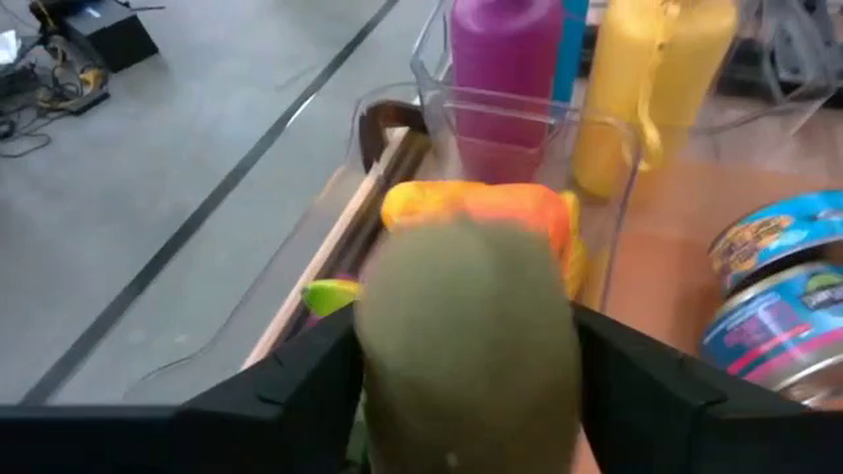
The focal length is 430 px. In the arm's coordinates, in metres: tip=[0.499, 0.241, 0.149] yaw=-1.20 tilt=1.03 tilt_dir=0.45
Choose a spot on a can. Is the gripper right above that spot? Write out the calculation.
Can: at (780, 237)
Where the gripper would land: (464, 316)
Error right in the picture ≈ 0.160 m
Error up in the picture ≈ 0.083 m
Picture right, in the arm's axes = (cos(yaw), sin(yaw)) = (cos(-1.20), sin(-1.20)) = (0.362, -0.932)
Picture up, in the arm's axes = (-sin(yaw), cos(yaw)) = (0.932, 0.362)
Move = error right × picture right + error up × picture up = 0.160 × (0.362, -0.932) + 0.083 × (0.932, 0.362) = (0.135, -0.119) m
Goal = tip + move = (0.499, 0.241) + (0.135, -0.119) = (0.634, 0.122) m
Distance to move = √(0.135² + (-0.119)²) = 0.180 m
Lined up (within 0.02 m)? 0.180 ≥ 0.02, so no
